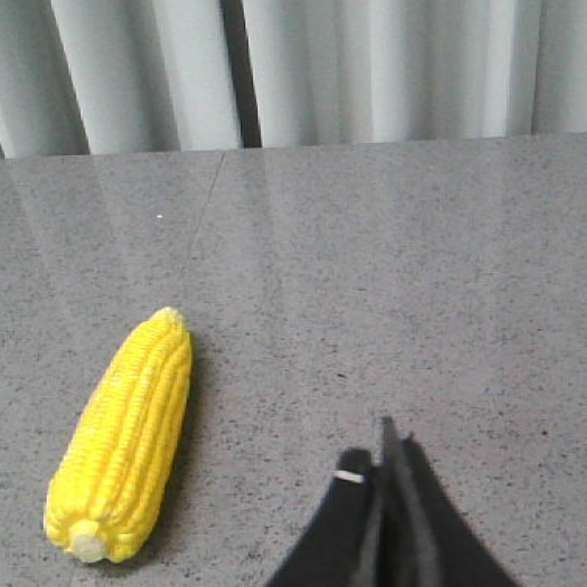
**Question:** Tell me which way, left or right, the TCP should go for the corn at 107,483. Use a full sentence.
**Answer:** With the gripper as reference, the corn at 107,483 sits to the left.

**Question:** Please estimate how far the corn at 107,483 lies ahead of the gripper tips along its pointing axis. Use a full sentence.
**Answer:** Measured along the approach axis, the fingertips are short of the corn at 107,483 by 19.3 centimeters.

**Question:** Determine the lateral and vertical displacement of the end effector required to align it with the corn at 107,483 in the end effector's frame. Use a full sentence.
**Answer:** In gripper coordinates, pointing the fingers straight at the corn at 107,483 calls for a shift of 12.2 centimeters to the left and 12.8 centimeters down.

